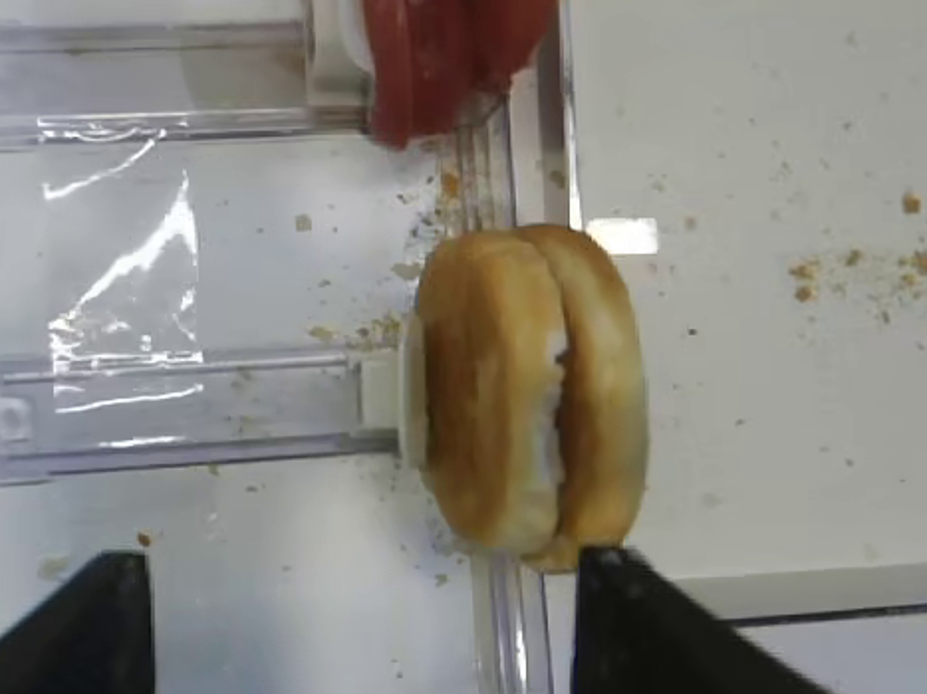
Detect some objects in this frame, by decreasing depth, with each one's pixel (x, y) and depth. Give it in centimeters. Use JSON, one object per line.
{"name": "bread bun", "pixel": [489, 314], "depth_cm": 23.0}
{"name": "bread bun", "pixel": [602, 417], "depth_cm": 22.1}

